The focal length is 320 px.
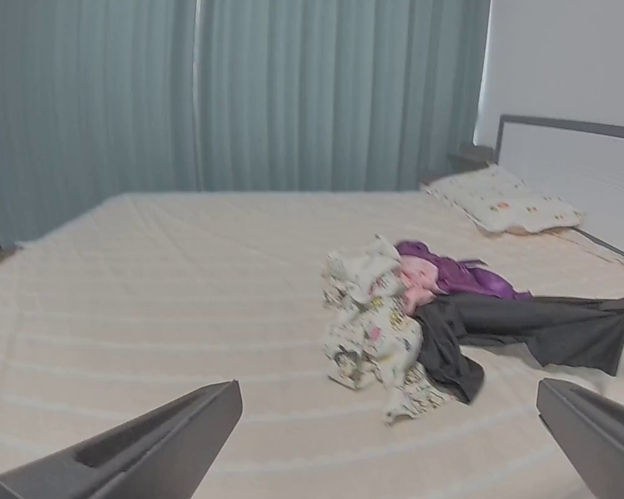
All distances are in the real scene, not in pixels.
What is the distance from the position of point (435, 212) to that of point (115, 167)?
72.10 inches

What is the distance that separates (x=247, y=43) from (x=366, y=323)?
1668 mm

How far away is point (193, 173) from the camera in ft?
5.977

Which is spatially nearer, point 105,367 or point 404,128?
point 105,367

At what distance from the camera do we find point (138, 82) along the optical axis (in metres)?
1.619

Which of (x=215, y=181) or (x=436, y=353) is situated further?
(x=215, y=181)

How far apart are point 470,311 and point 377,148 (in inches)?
58.14

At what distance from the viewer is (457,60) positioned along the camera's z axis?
5.238 ft

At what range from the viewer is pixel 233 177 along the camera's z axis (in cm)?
185.2

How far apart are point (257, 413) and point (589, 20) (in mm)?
1635

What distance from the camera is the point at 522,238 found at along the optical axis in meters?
0.962

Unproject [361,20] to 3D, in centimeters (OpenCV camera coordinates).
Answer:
(21.8, -126.0, 150.5)

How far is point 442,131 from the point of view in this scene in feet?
5.901

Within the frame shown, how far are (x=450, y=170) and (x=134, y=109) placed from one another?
1.963 metres

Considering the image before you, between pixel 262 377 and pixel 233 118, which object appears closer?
pixel 262 377

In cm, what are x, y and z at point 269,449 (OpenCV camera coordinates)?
(-6.2, 24.8, 37.2)

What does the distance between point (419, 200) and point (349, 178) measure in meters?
0.574

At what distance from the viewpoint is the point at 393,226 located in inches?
42.91

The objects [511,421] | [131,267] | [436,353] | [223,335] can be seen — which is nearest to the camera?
[511,421]

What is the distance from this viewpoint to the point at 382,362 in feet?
1.535

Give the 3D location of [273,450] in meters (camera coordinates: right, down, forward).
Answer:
(-0.057, 0.249, 0.370)

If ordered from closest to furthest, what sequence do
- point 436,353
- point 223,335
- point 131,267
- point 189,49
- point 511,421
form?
point 511,421, point 436,353, point 223,335, point 131,267, point 189,49

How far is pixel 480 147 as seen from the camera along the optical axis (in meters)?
1.672
